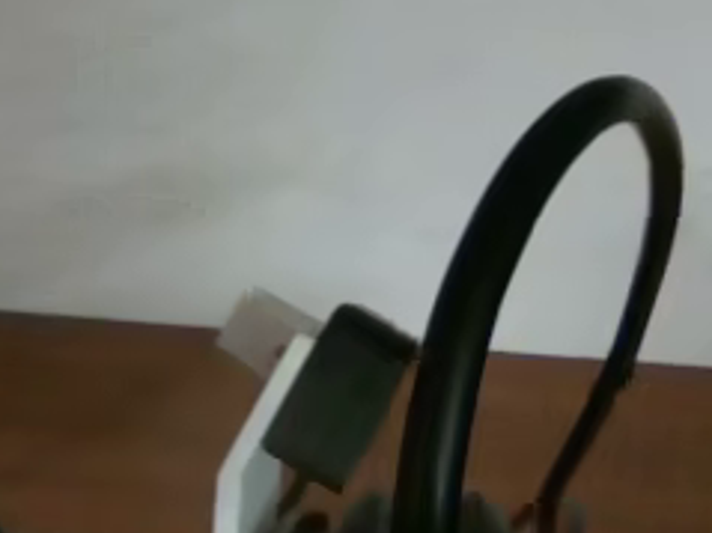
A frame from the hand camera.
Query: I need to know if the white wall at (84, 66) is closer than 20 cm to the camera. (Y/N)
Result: N
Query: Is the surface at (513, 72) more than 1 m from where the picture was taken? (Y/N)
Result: N
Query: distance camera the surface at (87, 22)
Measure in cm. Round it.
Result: I'd say 44 cm.
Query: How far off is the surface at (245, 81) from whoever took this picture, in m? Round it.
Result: The depth is 0.45 m.
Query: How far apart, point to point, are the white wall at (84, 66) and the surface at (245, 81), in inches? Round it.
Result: Looks like 3 in.
